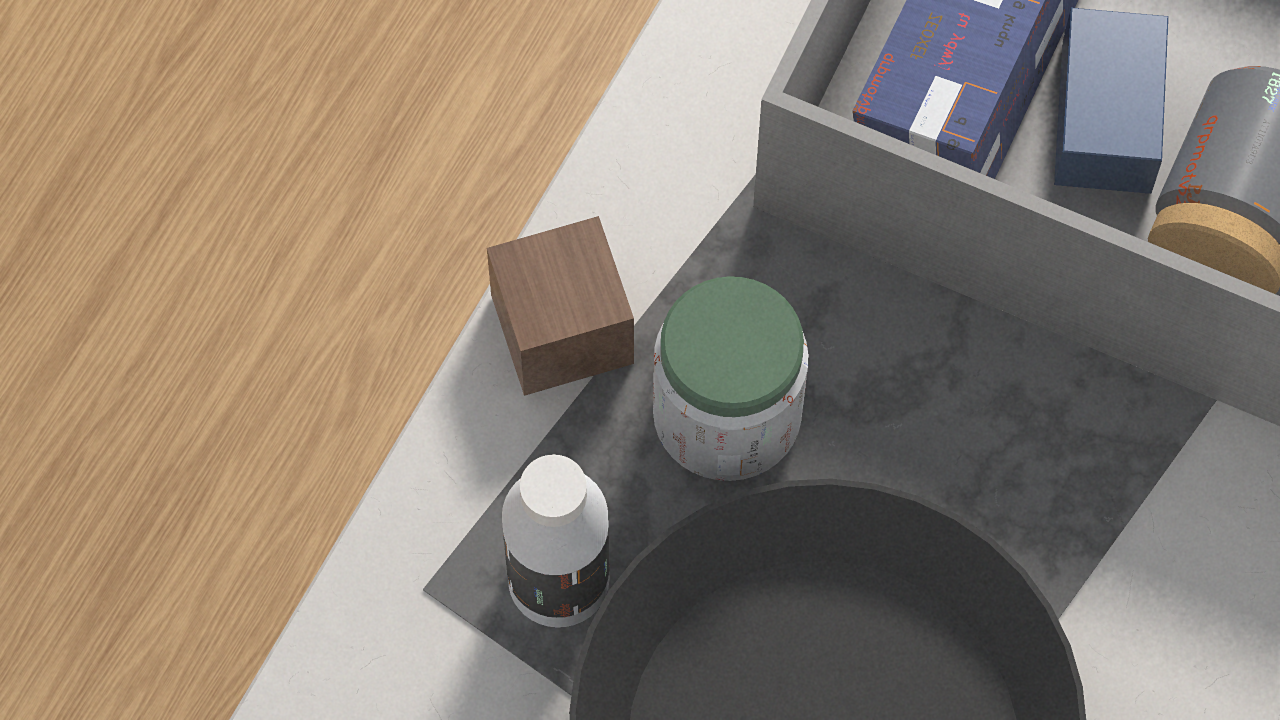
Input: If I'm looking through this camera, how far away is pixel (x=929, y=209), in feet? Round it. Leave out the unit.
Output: 5
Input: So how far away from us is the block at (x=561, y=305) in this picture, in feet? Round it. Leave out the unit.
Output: 5
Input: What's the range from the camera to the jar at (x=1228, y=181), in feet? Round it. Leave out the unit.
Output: 5
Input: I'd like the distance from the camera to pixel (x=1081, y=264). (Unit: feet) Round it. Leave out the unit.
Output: 5
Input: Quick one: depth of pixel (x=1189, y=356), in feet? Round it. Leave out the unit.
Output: 6
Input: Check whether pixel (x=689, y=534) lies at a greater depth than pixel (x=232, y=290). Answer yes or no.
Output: No.
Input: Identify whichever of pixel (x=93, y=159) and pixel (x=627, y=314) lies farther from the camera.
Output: pixel (x=93, y=159)
